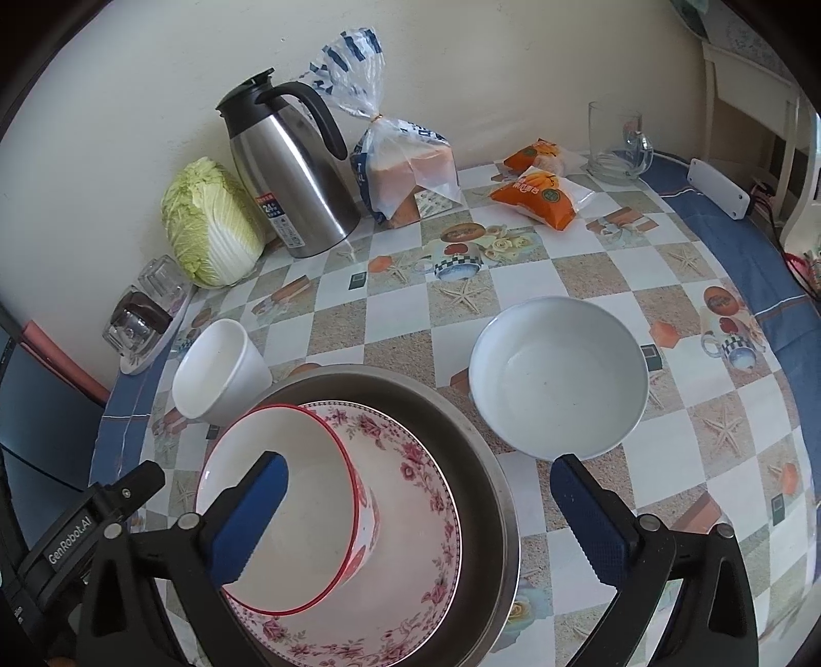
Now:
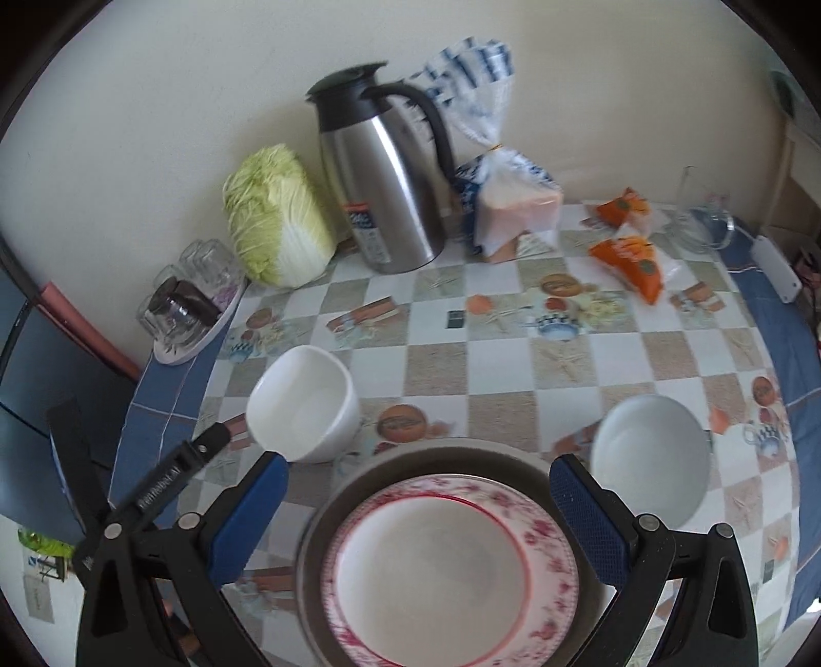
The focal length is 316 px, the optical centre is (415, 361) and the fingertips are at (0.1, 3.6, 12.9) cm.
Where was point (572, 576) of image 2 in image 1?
[451, 512]
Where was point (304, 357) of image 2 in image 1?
[216, 330]
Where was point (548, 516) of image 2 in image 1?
[413, 436]
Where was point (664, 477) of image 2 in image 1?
[587, 388]
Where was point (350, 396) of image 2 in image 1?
[249, 356]
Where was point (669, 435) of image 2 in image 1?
[588, 344]
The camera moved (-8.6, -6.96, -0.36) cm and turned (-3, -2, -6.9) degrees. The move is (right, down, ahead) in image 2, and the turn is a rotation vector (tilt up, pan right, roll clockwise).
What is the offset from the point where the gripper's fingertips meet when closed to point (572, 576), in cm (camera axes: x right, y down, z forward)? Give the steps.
Match in image 1: (451, 512)
Lens distortion: too large to triangulate
Estimated depth ≈ 15.2 cm
Right of the camera ≈ 10.2 cm
Down from the camera ≈ 14.1 cm
Offset = (right, down, depth) − fingertips = (10.2, 14.1, 15.2) − (0.1, 3.6, 12.9) = (10.1, 10.5, 2.3) cm
Between the fingers? no
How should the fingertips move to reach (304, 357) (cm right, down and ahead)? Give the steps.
Match in image 1: (216, 330)
Lens distortion: too large to triangulate
Estimated depth ≈ 30.9 cm
Right of the camera ≈ -11.4 cm
Down from the camera ≈ -0.4 cm
Offset = (right, down, depth) − fingertips = (-11.4, -0.4, 30.9) − (0.1, 3.6, 12.9) = (-11.5, -4.0, 18.0) cm
Between the fingers? no
